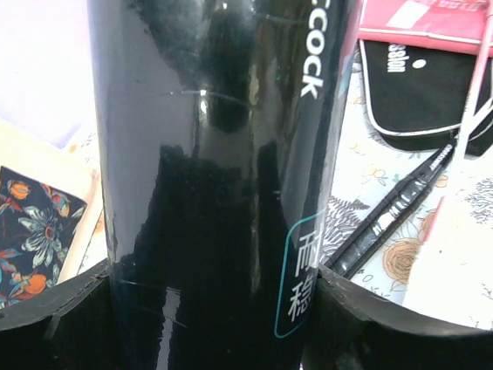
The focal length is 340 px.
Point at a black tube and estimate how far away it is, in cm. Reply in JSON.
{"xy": [218, 134], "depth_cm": 7.3}
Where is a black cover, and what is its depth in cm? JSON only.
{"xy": [416, 100], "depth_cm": 32.4}
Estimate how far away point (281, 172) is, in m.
0.08
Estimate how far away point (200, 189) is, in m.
0.08
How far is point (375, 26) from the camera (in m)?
0.38
